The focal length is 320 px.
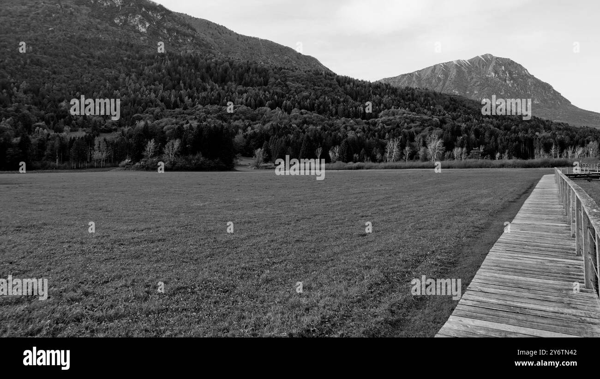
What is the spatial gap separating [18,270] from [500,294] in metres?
13.2

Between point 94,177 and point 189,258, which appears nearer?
point 189,258

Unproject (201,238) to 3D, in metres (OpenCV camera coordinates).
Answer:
(-4.33, 2.16, 14.24)

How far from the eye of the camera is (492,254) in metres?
10.8

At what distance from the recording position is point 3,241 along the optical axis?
13188mm

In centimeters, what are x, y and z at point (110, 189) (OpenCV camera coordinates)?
(-2164, 0, 3688)

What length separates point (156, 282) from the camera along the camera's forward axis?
28.7 feet

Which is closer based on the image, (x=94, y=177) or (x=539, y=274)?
(x=539, y=274)

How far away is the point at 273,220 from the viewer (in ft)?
60.7

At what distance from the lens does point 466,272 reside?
383 inches

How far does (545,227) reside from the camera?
14.8 m

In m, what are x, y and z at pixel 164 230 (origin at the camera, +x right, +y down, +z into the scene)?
(-6.61, 1.98, 15.75)

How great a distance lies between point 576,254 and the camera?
33.8ft

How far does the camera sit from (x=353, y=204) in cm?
2495

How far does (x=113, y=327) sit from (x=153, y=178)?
55228 mm

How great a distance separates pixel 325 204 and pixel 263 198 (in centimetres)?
659

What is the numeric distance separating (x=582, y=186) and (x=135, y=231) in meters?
52.6

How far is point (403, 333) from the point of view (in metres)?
6.05

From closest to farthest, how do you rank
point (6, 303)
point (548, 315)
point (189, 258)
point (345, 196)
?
point (548, 315)
point (6, 303)
point (189, 258)
point (345, 196)

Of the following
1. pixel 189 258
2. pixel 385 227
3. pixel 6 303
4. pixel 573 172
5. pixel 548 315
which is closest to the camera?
pixel 548 315

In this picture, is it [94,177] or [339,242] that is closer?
[339,242]

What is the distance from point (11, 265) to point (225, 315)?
8335 millimetres

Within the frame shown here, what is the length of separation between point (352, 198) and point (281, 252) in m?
17.9
